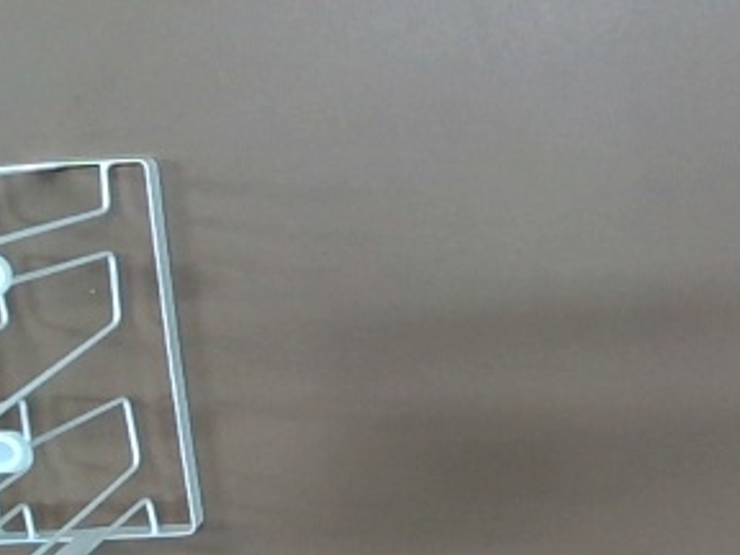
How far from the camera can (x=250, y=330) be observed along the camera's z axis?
0.596 metres

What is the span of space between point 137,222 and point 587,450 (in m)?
0.292

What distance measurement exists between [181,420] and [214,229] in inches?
4.61

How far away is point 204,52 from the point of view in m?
0.569

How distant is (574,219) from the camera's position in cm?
54.5

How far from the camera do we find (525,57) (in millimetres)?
533

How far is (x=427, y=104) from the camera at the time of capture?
1.800 feet

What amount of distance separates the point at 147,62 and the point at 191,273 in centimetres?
12.1

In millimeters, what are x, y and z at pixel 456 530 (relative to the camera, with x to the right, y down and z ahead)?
(52, 151, 596)

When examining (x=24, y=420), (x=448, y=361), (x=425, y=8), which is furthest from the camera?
(x=24, y=420)

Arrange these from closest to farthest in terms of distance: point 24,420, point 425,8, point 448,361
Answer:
point 425,8 < point 448,361 < point 24,420

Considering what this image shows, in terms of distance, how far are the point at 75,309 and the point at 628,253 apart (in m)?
0.325

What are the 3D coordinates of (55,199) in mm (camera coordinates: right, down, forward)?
(-179, -46, 603)

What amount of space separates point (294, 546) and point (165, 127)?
260mm

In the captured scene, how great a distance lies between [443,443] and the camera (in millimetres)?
586

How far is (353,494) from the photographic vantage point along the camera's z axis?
23.78 inches

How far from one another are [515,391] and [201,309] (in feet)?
0.619

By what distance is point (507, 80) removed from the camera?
53.7 cm

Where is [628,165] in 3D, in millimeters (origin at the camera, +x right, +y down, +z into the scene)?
(142, -61, 533)

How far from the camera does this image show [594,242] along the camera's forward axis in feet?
1.788

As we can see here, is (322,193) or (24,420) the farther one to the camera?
(24,420)

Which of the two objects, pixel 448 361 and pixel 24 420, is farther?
pixel 24 420
